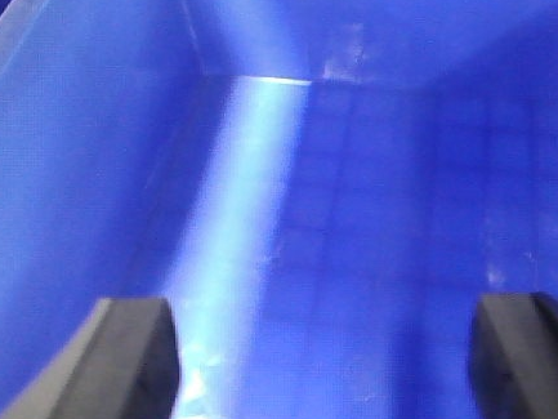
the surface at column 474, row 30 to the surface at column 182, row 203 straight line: 22.2 centimeters
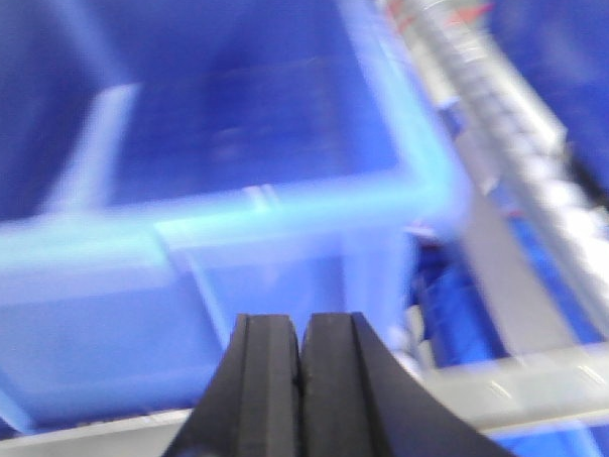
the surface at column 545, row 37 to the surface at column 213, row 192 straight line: 36.8 centimeters
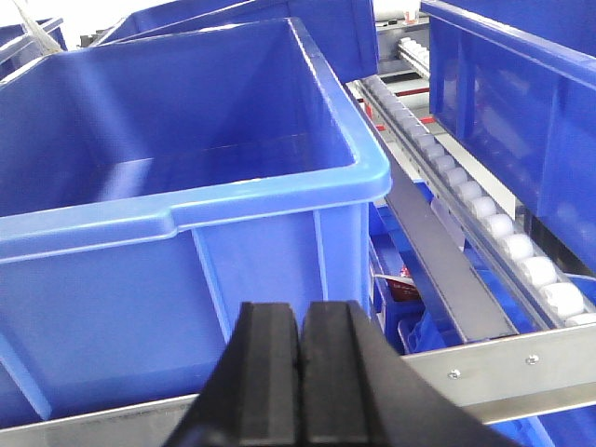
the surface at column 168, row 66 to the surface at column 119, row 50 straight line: 6.4 centimeters
